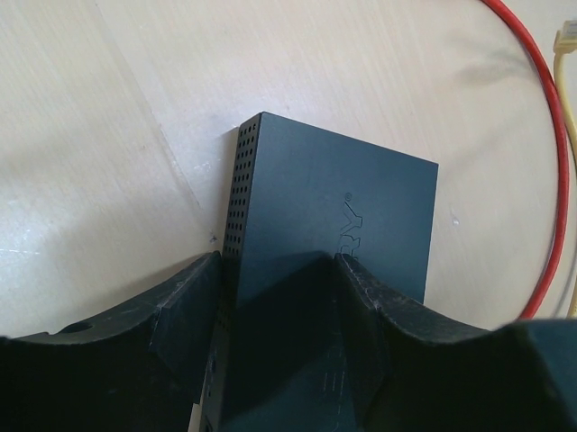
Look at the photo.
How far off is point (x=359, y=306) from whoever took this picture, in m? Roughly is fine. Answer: 0.10
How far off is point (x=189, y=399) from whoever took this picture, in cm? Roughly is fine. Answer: 11
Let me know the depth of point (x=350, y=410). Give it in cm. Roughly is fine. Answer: 14
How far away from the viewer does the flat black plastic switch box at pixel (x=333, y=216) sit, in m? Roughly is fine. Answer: 0.15
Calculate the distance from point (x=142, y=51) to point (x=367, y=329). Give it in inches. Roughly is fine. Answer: 5
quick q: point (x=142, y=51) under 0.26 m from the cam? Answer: yes
